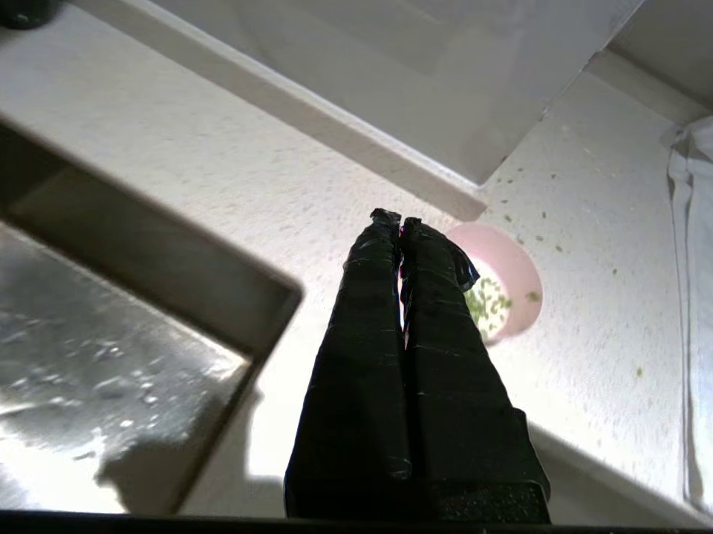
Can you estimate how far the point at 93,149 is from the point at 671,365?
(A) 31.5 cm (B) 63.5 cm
(B)
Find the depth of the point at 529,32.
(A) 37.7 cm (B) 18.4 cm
(A)
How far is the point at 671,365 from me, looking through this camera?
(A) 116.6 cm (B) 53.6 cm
(B)
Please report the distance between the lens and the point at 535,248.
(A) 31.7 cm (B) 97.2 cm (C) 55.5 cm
(C)
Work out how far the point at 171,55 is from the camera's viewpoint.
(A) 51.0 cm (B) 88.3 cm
(A)
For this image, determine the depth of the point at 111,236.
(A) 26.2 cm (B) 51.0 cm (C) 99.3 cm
(B)
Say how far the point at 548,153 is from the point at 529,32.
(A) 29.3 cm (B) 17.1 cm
(A)
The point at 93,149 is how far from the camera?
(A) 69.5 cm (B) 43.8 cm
(B)
